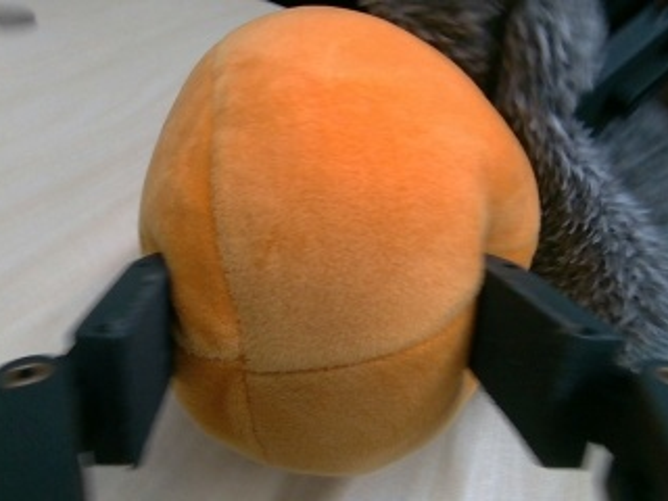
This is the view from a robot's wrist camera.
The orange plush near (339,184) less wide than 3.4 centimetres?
no
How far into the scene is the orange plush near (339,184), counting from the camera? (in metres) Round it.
about 0.08 metres
